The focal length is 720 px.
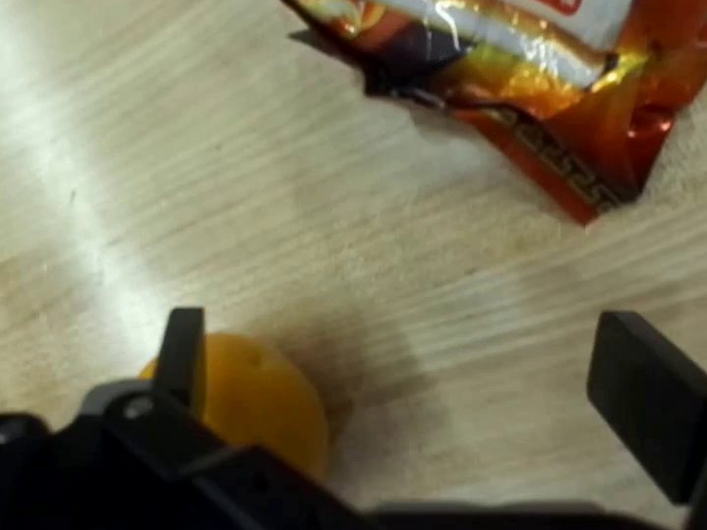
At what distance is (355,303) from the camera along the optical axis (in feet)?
0.662

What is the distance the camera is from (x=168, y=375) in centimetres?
12.3

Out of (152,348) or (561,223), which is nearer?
(561,223)

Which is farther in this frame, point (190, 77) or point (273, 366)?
point (190, 77)

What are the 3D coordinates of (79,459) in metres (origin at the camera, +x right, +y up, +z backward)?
(-0.041, -0.029, -0.105)

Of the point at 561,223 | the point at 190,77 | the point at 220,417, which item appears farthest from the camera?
the point at 190,77

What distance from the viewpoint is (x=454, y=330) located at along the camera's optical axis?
19.5 centimetres

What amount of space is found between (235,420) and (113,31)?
12.8 centimetres

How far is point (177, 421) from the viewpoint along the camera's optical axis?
10.8 centimetres

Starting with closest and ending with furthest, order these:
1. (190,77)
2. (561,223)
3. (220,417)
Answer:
(220,417) < (561,223) < (190,77)

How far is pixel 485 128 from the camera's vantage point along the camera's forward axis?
0.168 meters

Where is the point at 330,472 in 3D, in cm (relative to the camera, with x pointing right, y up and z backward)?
(-0.7, -6.0, -20.8)

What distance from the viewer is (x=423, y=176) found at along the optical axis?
0.194 metres

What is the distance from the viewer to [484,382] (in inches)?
7.65

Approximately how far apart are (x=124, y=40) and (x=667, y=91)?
0.149 m

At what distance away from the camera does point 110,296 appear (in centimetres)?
22.3

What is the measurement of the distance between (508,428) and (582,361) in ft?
0.084

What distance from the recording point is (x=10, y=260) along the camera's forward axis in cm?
23.2

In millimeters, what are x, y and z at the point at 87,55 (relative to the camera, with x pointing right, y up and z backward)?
(-84, 66, -218)

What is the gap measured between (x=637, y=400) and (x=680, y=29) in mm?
78

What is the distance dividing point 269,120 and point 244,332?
62mm

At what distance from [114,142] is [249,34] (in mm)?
54

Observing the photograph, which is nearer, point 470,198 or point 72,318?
point 470,198
